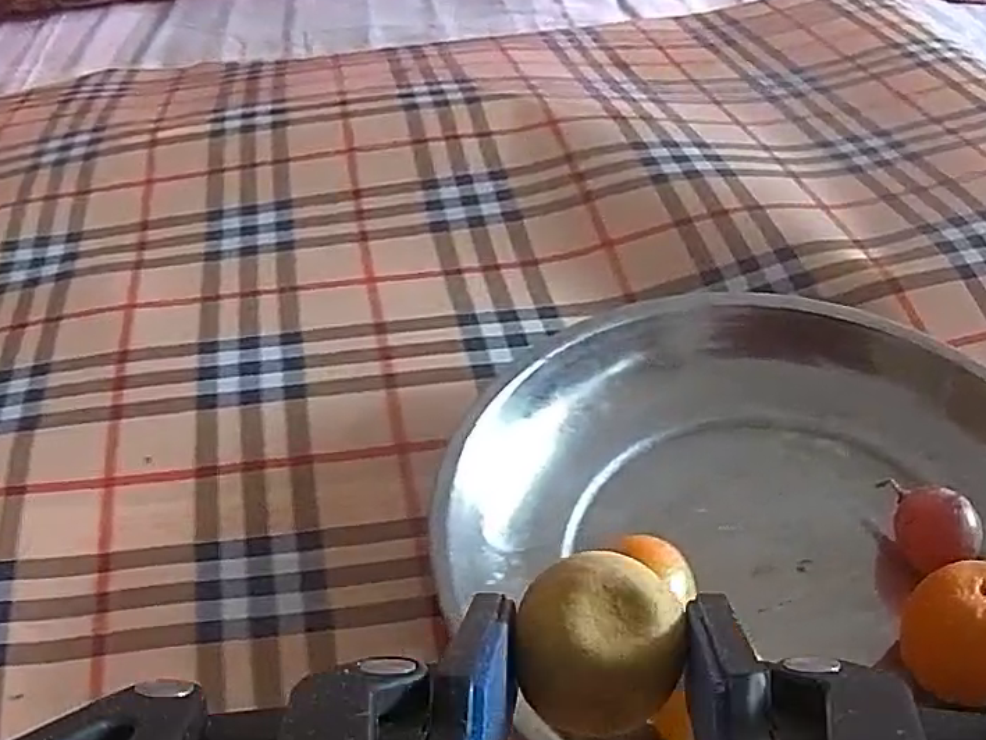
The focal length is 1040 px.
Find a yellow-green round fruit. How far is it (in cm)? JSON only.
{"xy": [604, 641], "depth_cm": 13.6}
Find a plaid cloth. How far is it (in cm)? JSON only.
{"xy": [45, 354], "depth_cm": 35.6}
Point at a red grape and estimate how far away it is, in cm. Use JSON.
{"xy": [938, 523], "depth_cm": 30.1}
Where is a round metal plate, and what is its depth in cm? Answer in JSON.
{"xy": [754, 381], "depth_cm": 36.2}
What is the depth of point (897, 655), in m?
0.29
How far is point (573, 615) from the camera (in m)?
0.14
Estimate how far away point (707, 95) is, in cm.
56.4
